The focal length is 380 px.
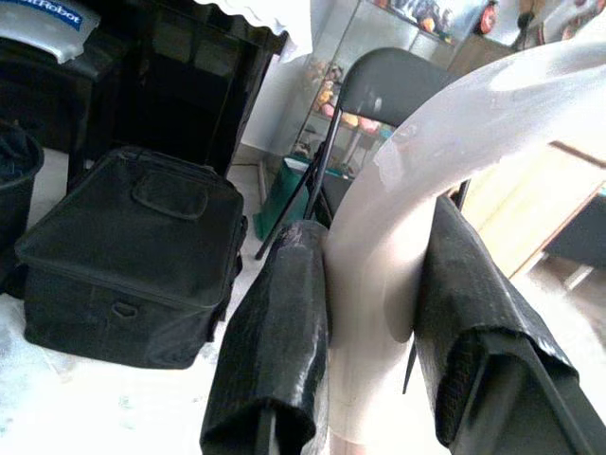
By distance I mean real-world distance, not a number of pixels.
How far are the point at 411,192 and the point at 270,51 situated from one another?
35.99 inches

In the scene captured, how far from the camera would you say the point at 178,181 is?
3.364 ft

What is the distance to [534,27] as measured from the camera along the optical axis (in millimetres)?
1445

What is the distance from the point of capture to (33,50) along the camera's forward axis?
0.725 metres

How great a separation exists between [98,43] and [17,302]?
60.4 centimetres

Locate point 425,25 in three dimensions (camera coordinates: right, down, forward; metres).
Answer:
(0.413, -0.658, 1.283)

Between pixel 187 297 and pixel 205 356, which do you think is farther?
pixel 205 356

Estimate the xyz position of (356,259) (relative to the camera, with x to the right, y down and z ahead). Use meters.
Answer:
(0.010, 0.007, 0.071)

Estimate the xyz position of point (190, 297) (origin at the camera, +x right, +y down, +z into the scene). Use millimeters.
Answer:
(-216, 148, 723)

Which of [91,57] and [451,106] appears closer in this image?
[451,106]

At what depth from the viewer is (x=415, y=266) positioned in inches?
2.81

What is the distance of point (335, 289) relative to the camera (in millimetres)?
76

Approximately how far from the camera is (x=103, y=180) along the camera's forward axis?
0.901 metres

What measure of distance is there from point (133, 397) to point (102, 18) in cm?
88.3

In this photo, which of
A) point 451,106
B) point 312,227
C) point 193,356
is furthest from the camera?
point 193,356

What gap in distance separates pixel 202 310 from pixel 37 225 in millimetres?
344

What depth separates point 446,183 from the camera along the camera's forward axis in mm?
64

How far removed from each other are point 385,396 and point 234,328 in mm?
50

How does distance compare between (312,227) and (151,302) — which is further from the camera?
(151,302)

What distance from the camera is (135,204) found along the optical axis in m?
0.881

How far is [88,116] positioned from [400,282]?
38.25 inches

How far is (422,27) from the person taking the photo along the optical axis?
1.284m

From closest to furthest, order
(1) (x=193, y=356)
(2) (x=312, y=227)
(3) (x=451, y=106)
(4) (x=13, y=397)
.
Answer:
(3) (x=451, y=106) < (2) (x=312, y=227) < (4) (x=13, y=397) < (1) (x=193, y=356)
